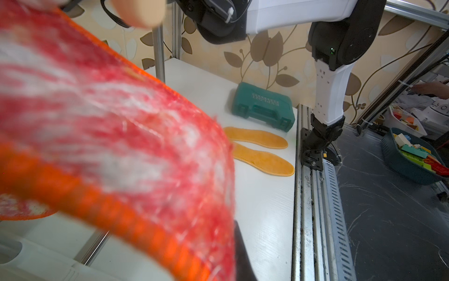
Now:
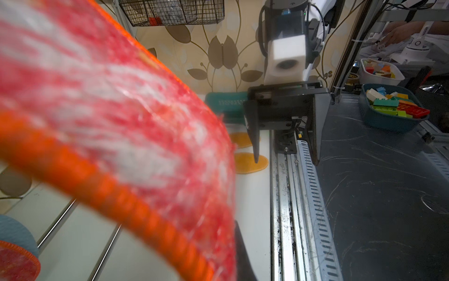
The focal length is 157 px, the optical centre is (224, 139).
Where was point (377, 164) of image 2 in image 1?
[396, 206]
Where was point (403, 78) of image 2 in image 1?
[425, 134]
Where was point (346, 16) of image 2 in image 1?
[402, 55]
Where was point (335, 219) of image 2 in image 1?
[356, 248]
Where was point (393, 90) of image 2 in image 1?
[416, 141]
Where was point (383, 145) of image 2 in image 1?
[402, 190]
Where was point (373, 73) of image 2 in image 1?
[400, 120]
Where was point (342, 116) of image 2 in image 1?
[365, 150]
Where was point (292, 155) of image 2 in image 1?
[318, 172]
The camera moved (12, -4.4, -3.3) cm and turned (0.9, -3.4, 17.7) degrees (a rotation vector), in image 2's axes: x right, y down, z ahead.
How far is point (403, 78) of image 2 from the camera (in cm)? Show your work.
Match in image 1: (425, 134)
Lens distortion: small
With the camera's turn undone = (425, 134) rotated by (-0.9, 3.4, -17.7) degrees = (439, 69)
Shift in x = 439 - 403 = 36 px
Pixels from centre = 439 - 224 = 215 px
Depth = (focal length * move right - pixels from centre * move ahead) / shift = (157 * 12 - 215 * (-3.3)) / 36 = (1884 - (-709.5)) / 36 = 2593.5 / 36 = 72.0 cm
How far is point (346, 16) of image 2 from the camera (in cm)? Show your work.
Match in image 1: (402, 55)
Lens distortion: small, but non-square pixels can throw off triangulation
Estimated depth ~ 58.4 cm
